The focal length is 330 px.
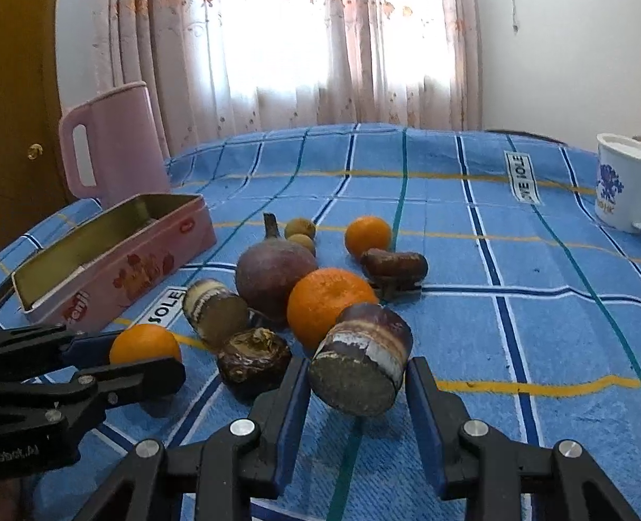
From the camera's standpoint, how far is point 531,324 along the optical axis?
0.155m

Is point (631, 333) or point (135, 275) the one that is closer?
point (631, 333)

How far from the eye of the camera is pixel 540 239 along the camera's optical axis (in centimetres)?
23.5

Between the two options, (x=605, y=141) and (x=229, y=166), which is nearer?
(x=605, y=141)

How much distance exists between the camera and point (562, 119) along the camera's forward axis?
167.2 centimetres

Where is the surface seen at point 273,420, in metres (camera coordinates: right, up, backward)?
(-0.014, -0.043, -0.081)

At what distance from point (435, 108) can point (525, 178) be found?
1819 mm

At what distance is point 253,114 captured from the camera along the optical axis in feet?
3.966

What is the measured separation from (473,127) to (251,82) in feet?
5.635

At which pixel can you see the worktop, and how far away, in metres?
[537, 341], 0.143 metres

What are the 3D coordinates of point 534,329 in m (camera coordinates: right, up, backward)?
(0.120, -0.038, -0.151)

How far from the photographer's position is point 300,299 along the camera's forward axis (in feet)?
0.528

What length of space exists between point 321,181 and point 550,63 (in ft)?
7.743

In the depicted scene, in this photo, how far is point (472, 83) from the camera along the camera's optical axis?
6.299 ft

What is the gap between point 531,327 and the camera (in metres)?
0.153

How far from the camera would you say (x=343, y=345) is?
0.104m

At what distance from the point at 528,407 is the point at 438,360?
0.052 meters

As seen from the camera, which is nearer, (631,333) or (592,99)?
(631,333)
